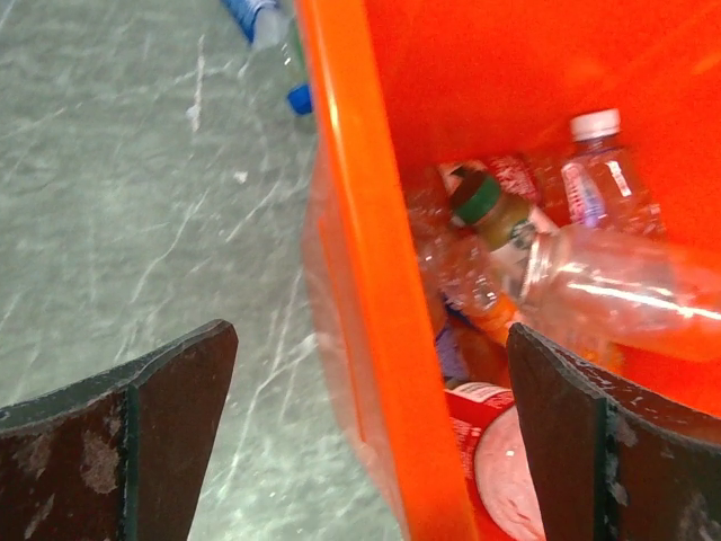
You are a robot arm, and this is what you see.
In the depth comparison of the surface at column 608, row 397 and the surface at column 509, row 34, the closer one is the surface at column 608, row 397.
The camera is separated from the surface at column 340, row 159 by 0.133 m.
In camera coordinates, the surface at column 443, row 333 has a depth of 0.330 m.
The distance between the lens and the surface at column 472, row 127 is 0.353 m.
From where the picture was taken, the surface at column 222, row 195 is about 0.503 m away.
